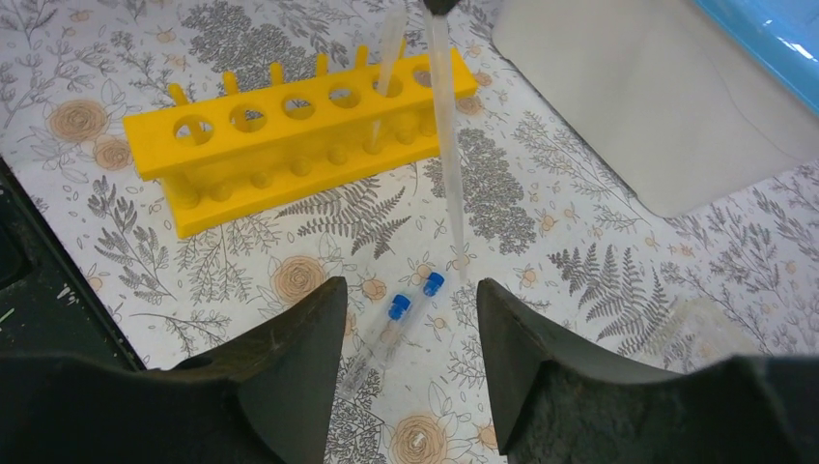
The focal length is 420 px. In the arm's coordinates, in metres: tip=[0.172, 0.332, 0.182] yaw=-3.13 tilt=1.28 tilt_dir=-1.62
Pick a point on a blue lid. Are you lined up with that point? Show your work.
Blue lid: at (772, 26)
Going straight down, the gripper lands at: (364, 352)
Error right in the picture ≈ 0.226 m
Error up in the picture ≈ 0.177 m
Picture right, in the arm's axes = (cos(yaw), sin(yaw)) = (cos(-3.13), sin(-3.13)) = (-1.000, -0.012)
Picture up, in the arm's axes = (-sin(yaw), cos(yaw)) = (0.012, -1.000)
Move = error right * picture right + error up * picture up = 0.226 * (-1.000, -0.012) + 0.177 * (0.012, -1.000) = (-0.224, -0.180) m
Target = tip + move = (0.172, 0.332) + (-0.224, -0.180) = (-0.052, 0.152) m
Distance to move = sqrt((-0.224)^2 + (-0.180)^2) = 0.287 m
Lined up (within 0.02 m)? 0.287 >= 0.02, so no
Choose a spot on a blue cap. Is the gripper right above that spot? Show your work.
Blue cap: at (434, 284)
Going straight down, the gripper lands at: (364, 352)
Error right in the picture ≈ 0.052 m
Error up in the picture ≈ 0.051 m
Picture right, in the arm's axes = (cos(yaw), sin(yaw)) = (cos(-3.13), sin(-3.13)) = (-1.000, -0.012)
Picture up, in the arm's axes = (-sin(yaw), cos(yaw)) = (0.012, -1.000)
Move = error right * picture right + error up * picture up = 0.052 * (-1.000, -0.012) + 0.051 * (0.012, -1.000) = (-0.051, -0.052) m
Target = tip + move = (0.172, 0.332) + (-0.051, -0.052) = (0.121, 0.280) m
Distance to move = sqrt((-0.051)^2 + (-0.052)^2) = 0.073 m
Lined up (within 0.02 m)? 0.073 >= 0.02, so no
